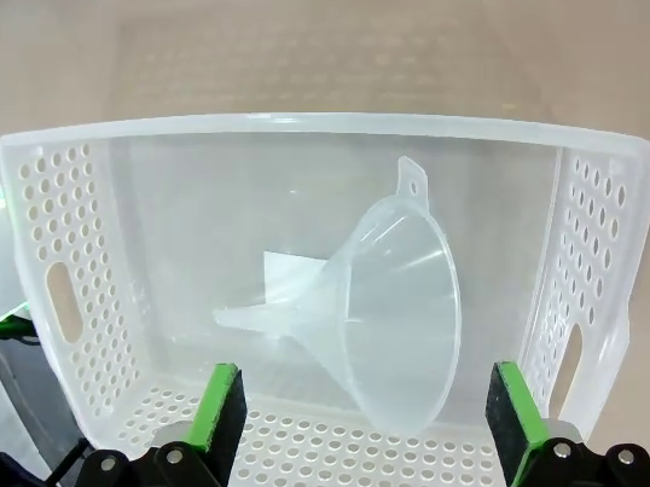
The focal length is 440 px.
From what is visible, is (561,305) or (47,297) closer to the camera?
(561,305)

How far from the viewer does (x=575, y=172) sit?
17.3 centimetres

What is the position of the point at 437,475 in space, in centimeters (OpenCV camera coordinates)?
(6.7, 13.9, 23.1)

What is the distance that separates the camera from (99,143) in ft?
0.814

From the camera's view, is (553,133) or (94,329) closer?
(553,133)

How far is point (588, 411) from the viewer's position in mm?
144

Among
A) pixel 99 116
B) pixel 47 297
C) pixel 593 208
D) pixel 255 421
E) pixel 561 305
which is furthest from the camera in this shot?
pixel 255 421

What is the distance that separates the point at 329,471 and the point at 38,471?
3.194 metres

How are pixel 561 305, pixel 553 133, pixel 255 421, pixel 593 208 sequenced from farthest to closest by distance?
pixel 255 421, pixel 561 305, pixel 593 208, pixel 553 133

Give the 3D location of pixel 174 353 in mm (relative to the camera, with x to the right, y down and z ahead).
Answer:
(-112, 80, 304)

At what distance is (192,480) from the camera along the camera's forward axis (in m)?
0.086

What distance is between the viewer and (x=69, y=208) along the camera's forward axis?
0.233 metres

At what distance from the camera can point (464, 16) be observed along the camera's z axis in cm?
17.5

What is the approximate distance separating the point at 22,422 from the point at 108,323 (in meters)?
2.896

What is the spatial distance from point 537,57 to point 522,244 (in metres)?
0.093

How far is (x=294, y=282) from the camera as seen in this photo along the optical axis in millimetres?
251

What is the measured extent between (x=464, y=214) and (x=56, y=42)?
0.922 ft

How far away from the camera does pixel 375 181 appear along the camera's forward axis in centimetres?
21.7

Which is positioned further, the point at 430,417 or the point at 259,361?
the point at 259,361

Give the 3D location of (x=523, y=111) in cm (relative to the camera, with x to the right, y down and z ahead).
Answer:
(9.1, -6.2, 18.3)

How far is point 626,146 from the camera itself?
0.109 meters

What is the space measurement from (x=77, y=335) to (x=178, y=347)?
7.4 cm

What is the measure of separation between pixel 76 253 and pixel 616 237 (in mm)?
277
